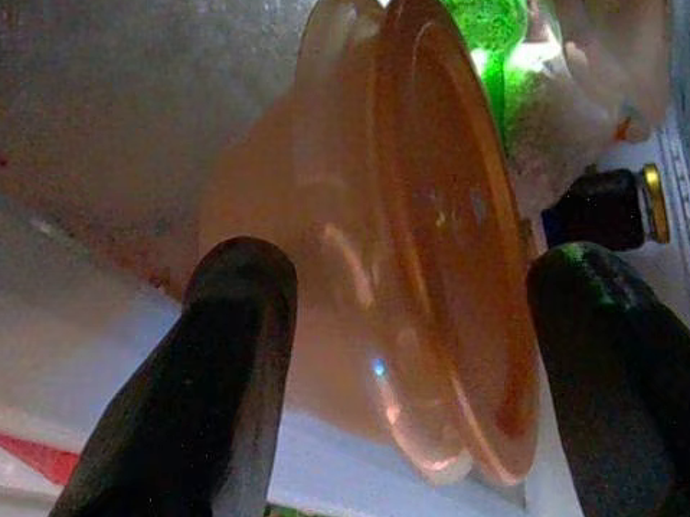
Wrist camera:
The orange tub seen at (395,228) lies at a distance from point (425,344) of about 2.3 centimetres.
Point (234,281) lies at a distance from point (671,229) of about 46.0 centimetres.
Point (584,333) lies at a distance from point (477,452) of about 6.3 centimetres.
Point (441,455) lies at a distance from point (618,473) of about 6.5 centimetres.
